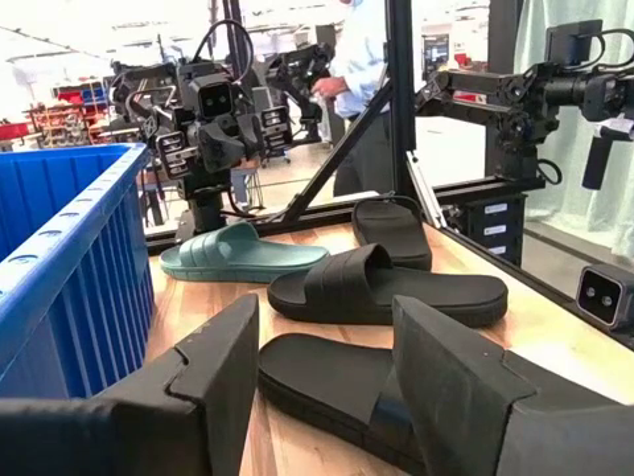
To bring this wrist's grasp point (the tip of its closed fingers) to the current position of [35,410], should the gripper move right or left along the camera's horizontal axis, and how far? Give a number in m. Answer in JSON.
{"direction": "left", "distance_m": 0.027}

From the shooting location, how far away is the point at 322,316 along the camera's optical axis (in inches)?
18.66

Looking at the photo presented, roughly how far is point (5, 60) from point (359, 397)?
215.74 inches

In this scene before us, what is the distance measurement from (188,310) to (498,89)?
0.698 m

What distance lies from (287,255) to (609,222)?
101.74 inches

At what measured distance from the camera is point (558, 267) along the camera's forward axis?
237.0 centimetres

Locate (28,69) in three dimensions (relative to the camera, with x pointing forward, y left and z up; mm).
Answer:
(4351, 3068, 1791)

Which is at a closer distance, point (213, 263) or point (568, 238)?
point (213, 263)

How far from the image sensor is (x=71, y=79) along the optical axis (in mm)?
4474

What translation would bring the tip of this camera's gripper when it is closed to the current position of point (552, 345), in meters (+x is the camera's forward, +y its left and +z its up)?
(0.298, -0.215, -0.081)

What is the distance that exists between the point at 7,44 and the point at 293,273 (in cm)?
529.1

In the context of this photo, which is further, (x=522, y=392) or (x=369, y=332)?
(x=369, y=332)

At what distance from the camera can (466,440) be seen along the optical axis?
7.1 centimetres

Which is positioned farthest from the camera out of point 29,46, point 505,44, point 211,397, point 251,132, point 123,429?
point 29,46

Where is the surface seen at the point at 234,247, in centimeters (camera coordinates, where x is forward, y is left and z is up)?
(61.8, 12.1, -1.5)

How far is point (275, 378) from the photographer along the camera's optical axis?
1.169 ft

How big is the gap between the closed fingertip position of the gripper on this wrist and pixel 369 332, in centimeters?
36.0

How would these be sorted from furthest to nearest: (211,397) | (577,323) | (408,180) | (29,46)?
(29,46), (408,180), (577,323), (211,397)

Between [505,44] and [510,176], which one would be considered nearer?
[510,176]

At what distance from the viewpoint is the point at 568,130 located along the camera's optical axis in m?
2.715

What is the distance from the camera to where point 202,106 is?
22.24 inches

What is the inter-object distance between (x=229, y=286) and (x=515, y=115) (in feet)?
2.016

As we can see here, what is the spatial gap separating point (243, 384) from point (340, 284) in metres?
0.379

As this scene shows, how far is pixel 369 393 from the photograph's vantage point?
330 mm

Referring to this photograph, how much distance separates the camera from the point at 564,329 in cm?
42.7

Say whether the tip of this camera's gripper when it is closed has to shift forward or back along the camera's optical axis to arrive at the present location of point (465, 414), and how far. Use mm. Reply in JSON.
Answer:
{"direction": "back", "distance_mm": 38}

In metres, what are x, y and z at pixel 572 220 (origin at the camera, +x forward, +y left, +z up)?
(2.778, -1.610, 0.112)
